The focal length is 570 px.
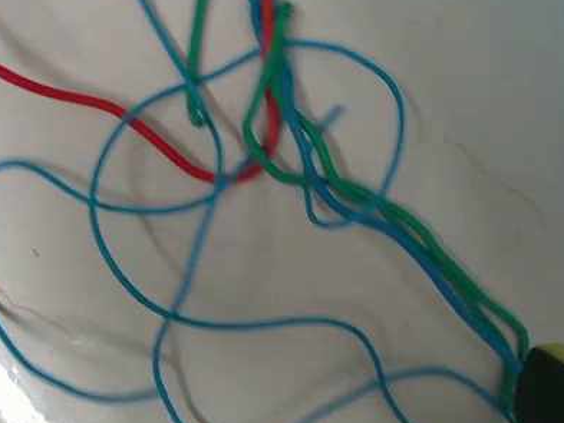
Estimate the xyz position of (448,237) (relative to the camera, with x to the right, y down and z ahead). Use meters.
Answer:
(0.053, 0.008, 0.186)

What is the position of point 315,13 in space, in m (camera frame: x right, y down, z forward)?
(0.010, -0.060, 0.169)

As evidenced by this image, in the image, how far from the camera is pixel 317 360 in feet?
0.589

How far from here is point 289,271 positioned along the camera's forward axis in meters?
0.175

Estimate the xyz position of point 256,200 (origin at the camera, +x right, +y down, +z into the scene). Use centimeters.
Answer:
(-0.8, -0.4, 17.0)

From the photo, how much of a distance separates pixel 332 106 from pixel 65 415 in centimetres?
12.1

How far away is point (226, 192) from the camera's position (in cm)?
16.8

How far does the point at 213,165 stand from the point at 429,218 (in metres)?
0.071

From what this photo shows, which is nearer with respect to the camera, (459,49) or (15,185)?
(15,185)

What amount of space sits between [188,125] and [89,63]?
0.034m

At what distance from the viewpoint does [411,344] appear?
0.186m

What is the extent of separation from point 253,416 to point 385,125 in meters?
0.098

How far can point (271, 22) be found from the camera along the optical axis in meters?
0.165

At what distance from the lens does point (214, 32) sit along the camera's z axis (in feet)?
0.534

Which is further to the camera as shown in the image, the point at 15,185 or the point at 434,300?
the point at 434,300

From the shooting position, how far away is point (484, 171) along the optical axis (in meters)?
0.186

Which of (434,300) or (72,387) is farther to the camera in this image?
(434,300)

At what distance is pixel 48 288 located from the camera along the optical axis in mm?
159

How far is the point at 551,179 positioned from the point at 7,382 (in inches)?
7.10

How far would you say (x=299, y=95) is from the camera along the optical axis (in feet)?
0.559

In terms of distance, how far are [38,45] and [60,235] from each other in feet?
0.181
